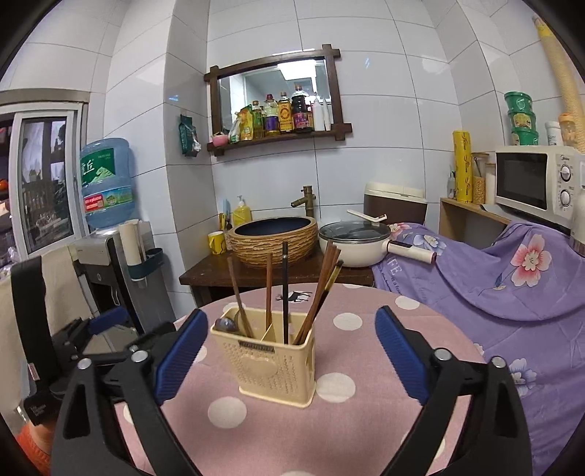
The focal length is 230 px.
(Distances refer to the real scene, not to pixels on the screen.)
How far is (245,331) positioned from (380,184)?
0.84 m

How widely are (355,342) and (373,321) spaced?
8.8cm

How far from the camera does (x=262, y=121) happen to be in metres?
1.01

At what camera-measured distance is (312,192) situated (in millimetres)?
1078

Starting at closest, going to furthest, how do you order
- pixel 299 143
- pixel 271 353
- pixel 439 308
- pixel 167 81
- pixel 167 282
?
pixel 271 353, pixel 439 308, pixel 167 81, pixel 167 282, pixel 299 143

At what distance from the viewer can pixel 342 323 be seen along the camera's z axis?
51.3 centimetres

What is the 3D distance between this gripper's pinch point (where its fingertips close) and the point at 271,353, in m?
0.17

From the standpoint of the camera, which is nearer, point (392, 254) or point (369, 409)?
point (369, 409)

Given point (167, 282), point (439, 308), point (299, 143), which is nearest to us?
point (439, 308)

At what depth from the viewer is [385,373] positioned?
0.34 m

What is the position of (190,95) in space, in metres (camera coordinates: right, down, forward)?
(-0.539, -0.794, 0.896)

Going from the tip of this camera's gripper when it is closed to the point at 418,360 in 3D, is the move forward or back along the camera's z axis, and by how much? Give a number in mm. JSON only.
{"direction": "back", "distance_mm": 59}

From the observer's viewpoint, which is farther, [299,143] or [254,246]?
[299,143]

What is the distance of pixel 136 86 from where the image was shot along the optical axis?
690 millimetres

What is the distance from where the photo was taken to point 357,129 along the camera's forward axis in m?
1.01

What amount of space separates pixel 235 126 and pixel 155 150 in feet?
1.41

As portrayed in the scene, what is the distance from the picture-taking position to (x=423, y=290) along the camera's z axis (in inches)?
25.49

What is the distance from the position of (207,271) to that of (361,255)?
639 mm

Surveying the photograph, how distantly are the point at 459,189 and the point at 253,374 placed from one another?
1163 millimetres

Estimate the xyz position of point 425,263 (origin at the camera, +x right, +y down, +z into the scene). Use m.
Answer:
(0.450, 0.058, 0.661)

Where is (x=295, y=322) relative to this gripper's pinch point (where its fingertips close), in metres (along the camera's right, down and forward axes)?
(0.004, 0.076, 0.192)

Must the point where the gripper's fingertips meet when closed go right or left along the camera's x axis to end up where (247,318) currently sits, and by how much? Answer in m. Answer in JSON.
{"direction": "left", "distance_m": 0.074}

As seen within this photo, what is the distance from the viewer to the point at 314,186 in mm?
1145

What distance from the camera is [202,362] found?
0.41 metres

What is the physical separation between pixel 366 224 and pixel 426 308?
461 millimetres

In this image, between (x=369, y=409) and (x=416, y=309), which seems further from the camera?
(x=416, y=309)

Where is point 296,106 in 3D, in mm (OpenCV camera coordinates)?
(18, -672, 925)
